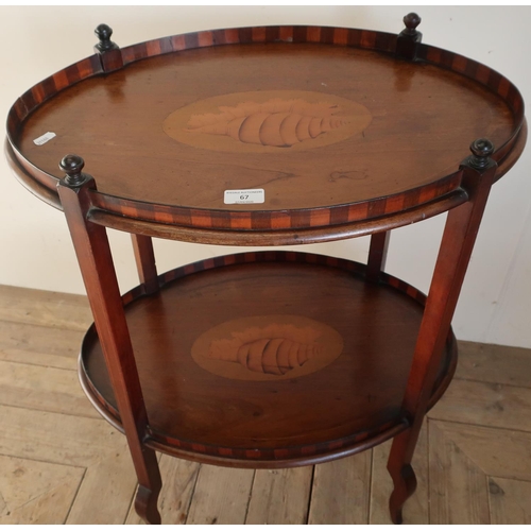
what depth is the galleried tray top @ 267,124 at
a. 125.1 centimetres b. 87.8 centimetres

a

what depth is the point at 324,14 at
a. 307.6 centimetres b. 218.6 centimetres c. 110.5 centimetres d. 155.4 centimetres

d

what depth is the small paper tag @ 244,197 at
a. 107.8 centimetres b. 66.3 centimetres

a

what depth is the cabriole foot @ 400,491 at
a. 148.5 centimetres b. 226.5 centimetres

a

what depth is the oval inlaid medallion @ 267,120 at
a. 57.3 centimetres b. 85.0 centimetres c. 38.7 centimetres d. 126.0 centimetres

d

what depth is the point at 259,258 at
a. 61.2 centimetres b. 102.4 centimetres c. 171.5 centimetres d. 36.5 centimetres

c

